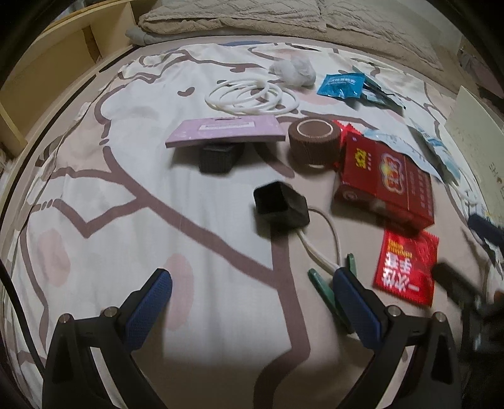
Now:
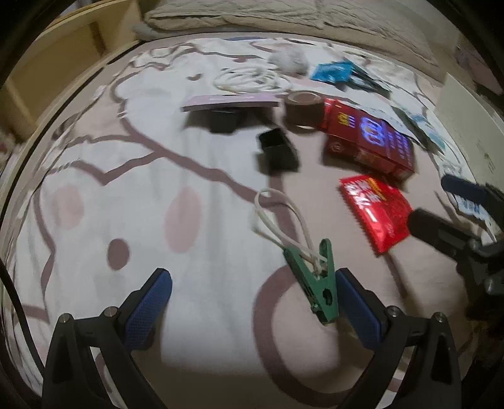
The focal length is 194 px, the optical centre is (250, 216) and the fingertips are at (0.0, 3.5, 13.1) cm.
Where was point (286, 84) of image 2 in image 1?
[291, 102]
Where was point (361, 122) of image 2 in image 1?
[381, 161]
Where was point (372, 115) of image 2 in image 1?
[392, 148]
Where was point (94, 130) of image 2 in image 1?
[76, 160]
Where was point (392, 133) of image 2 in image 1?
[414, 172]
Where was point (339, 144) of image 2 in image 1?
[354, 194]
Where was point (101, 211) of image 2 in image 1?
[87, 270]
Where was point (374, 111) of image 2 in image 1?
[394, 141]
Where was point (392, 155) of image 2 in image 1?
[413, 204]
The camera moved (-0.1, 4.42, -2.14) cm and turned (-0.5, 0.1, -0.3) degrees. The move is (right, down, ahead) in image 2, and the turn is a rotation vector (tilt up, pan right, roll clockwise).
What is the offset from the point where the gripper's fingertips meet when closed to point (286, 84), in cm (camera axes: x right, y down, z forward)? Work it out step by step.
In image 1: (291, 102)
Lens distortion: too large to triangulate
Depth by eye ≈ 22.3 cm
Right of the camera ≈ 5.1 cm
Down from the camera ≈ -18.6 cm
Offset = (right, down, depth) - fingertips = (5.1, -18.6, 22.3) - (0.0, 3.5, 13.1) = (5.1, -22.1, 9.2) cm
Is that point where the fingertips would close? no
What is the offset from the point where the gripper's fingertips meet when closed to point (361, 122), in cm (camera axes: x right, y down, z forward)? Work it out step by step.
In image 1: (381, 161)
Lens distortion: too large to triangulate
Depth by eye ≈ 13.8 cm
Right of the camera ≈ 9.9 cm
Down from the camera ≈ -8.4 cm
Offset = (right, down, depth) - fingertips = (9.9, -8.4, 13.8) - (0.0, 3.5, 13.1) = (9.9, -11.9, 0.7) cm
Is that point where the fingertips would close? no
